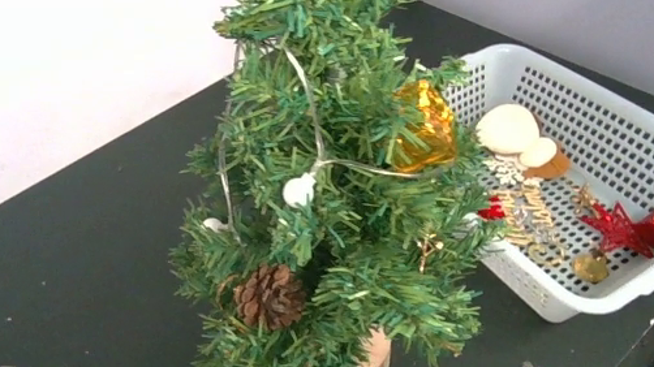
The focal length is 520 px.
Query: Ignoring left and right, is the small white bead up or down from the pine cone in the picture?
[A] down
[B] up
Result: B
Query: Is the pine cone narrower than a width of 7cm?
[A] No
[B] Yes
Result: B
